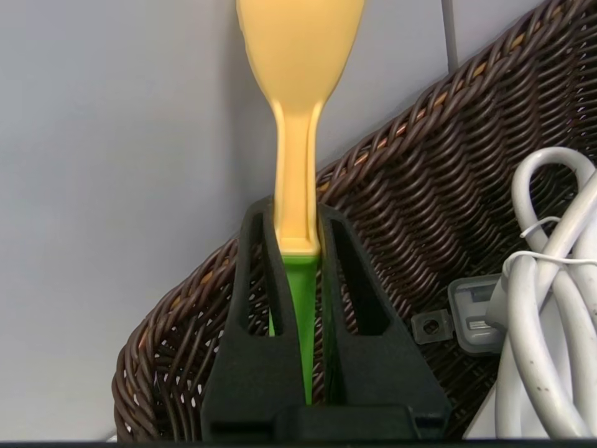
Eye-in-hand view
Operator: Find the depth of the spot at (27, 177). In inches, please. No need to be exact. Spell it out.
Robot: five inches
Operator: Which is at a greater distance from the camera, the spot at (41, 38) or the spot at (507, 56)?
Robot: the spot at (507, 56)
Operator: how far away is the spot at (480, 299) from the camera in this shot
In inches, please. No need to be exact. Spell it out.
Robot: eight inches
Operator: Find the real distance, not the image one, between the spot at (480, 299) and the spot at (513, 58). In inches, please. No need to be exact. Spell it out.
Robot: four inches
Operator: Depth reading at the spot at (441, 193)? In inches, please. No need to be exact. Spell it out.
Robot: eight inches
